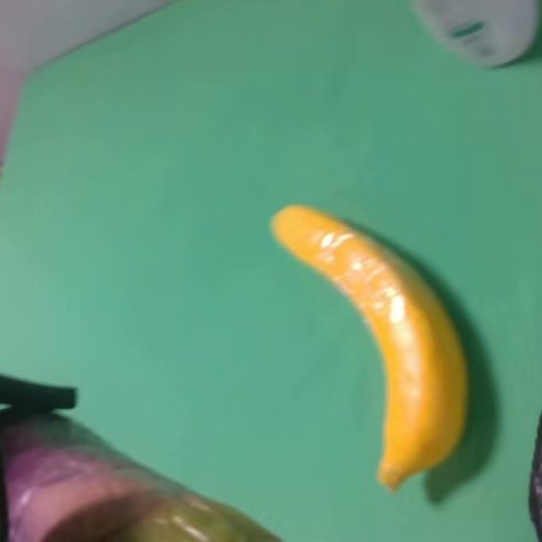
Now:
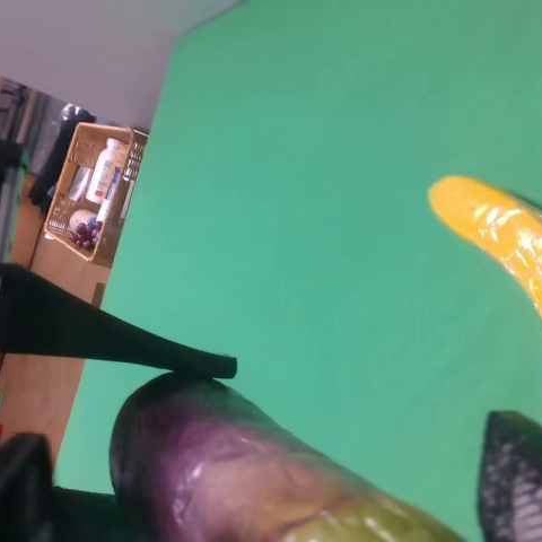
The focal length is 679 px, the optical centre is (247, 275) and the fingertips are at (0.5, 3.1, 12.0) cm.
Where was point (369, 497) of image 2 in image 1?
[181, 499]
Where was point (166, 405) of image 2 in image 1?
[2, 437]
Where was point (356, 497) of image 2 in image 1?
[167, 500]
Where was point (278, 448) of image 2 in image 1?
[104, 467]
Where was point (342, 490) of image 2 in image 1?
[156, 496]
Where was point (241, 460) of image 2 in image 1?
[67, 482]
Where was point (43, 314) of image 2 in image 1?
out of view
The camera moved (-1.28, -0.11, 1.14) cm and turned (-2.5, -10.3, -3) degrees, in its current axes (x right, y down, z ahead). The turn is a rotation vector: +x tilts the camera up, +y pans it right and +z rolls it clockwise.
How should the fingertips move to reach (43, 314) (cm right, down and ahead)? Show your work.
In image 1: out of view, so can't triangulate
Depth ≈ 18.7 cm
Right of the camera = (x − centre x) × depth / focal length = (43 − 247) × 18.7 / 679 = -5.6 cm
Down from the camera = (y − centre y) × depth / focal length = (314 − 275) × 18.7 / 679 = 1.1 cm
From the fingertips = (right, down, depth) − fingertips = (-5.6, 1.1, 18.7) − (0.5, 3.1, 12.0) = (-6.1, -2.0, 6.7) cm
Between the fingers? no
